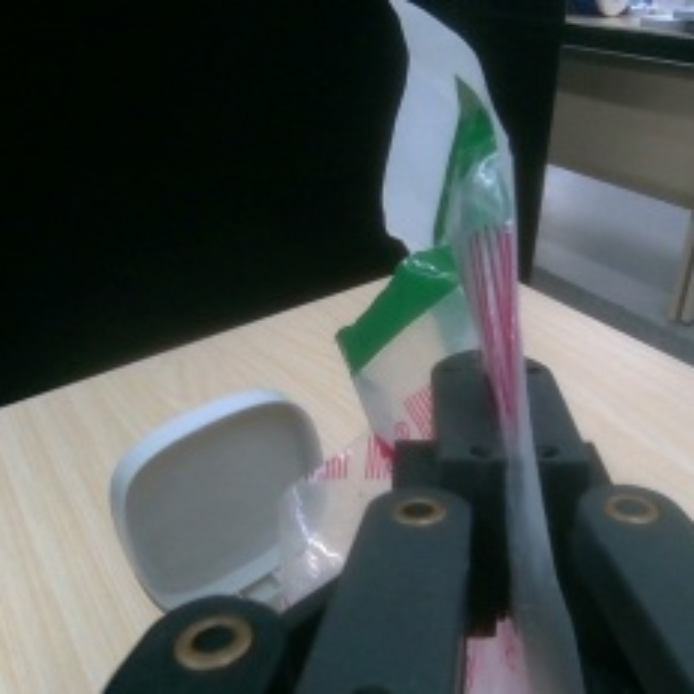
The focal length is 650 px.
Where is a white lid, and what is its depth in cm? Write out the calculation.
Location: (207, 471)
Opposite edges: (124, 541), (320, 458)
Apparent size = sqrt((320 - 124)^2 + (541 - 458)^2) = 213 px
Actual size ≈ 7.5 cm
Distance = focal length * actual size / apparent size = 650 * 7.5 / 213 = 22.9 cm
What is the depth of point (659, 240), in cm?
227.6
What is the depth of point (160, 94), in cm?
79.6
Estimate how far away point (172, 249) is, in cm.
89.6
